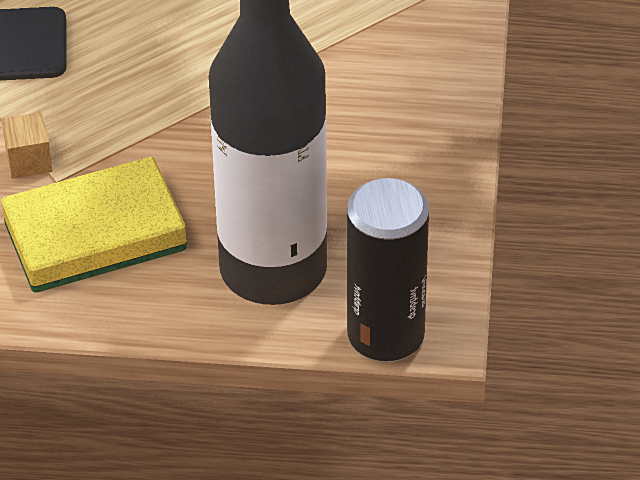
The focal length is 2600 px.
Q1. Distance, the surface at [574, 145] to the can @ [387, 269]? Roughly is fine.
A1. around 1.5 meters

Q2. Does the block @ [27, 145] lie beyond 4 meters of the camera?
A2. no

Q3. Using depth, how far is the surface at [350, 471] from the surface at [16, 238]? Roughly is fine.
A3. around 1.1 meters

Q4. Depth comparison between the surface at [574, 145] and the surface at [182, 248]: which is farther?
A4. the surface at [574, 145]

